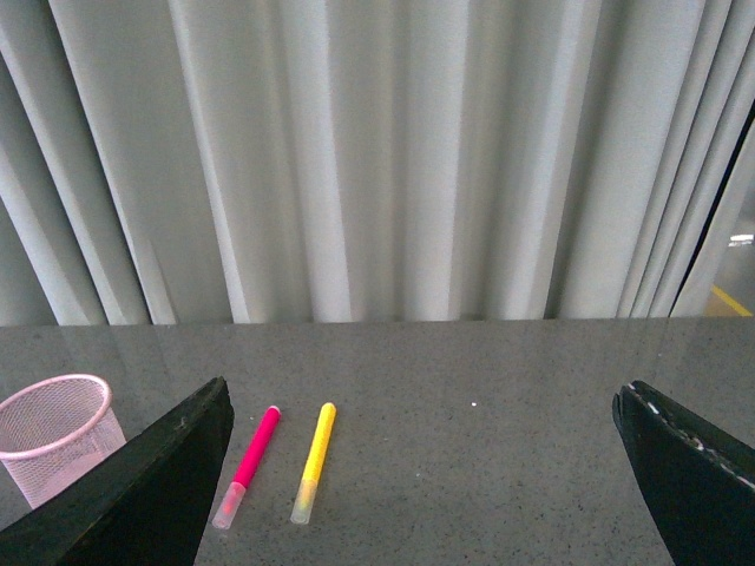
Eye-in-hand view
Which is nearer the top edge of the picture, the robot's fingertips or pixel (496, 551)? the robot's fingertips
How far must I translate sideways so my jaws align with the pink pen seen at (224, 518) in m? left by 0.136 metres
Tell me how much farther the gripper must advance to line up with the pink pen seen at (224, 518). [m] 0.164 metres
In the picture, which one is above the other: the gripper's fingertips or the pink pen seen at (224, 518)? the gripper's fingertips
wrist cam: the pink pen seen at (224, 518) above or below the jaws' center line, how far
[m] down by 0.290 metres
